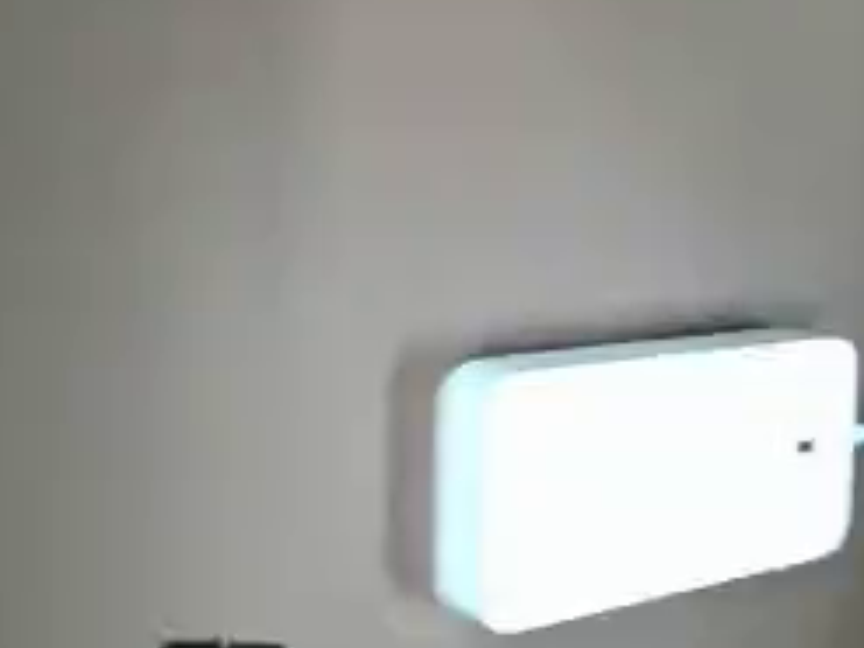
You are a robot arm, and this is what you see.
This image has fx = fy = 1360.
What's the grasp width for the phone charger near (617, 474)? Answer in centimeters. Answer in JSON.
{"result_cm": 9.1}

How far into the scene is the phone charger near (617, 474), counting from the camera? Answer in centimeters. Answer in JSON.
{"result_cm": 46.4}

